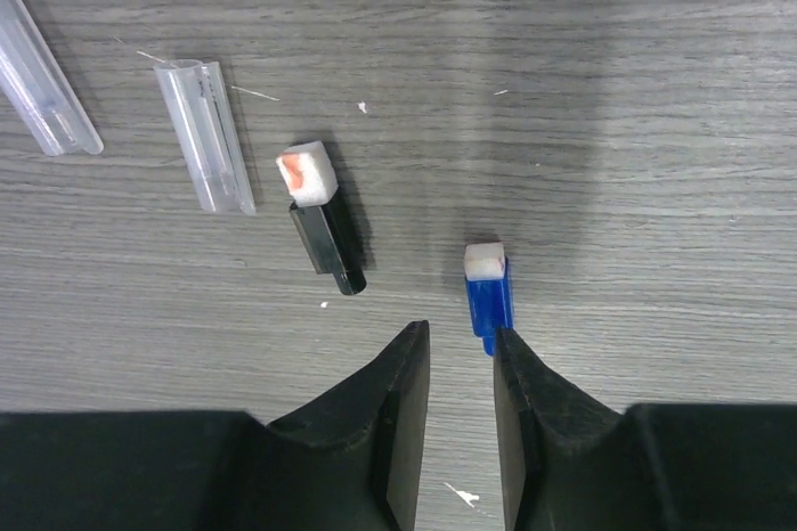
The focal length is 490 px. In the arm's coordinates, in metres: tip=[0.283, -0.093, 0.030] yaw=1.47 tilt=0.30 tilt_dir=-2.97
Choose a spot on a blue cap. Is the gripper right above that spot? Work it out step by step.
Blue cap: pixel (489, 293)
Going straight down, the gripper lands at: (464, 298)
Gap right in the image ≈ 0.008 m
Gap up in the image ≈ 0.011 m
Image right, in the arm's axes = (cos(yaw), sin(yaw)) = (cos(1.47), sin(1.47)) = (0.101, 0.995)
Image up, in the arm's axes = (-sin(yaw), cos(yaw)) = (-0.995, 0.101)
Move = gap right * image right + gap up * image up = 0.008 * (0.101, 0.995) + 0.011 * (-0.995, 0.101) = (-0.010, 0.009) m
Goal = tip + move = (0.283, -0.093) + (-0.010, 0.009) = (0.273, -0.084) m
Length of the move = sqrt((-0.010)^2 + 0.009^2) = 0.013 m
Lined up (within 0.02 m)? 0.013 < 0.02, so yes
